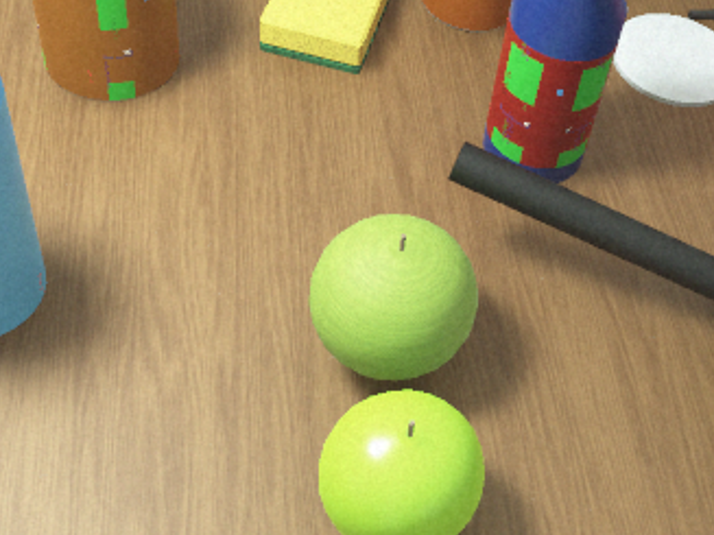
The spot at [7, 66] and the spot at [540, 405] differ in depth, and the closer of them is the spot at [540, 405].
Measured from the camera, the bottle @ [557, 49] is 587 mm away.
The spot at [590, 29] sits 578 mm from the camera.
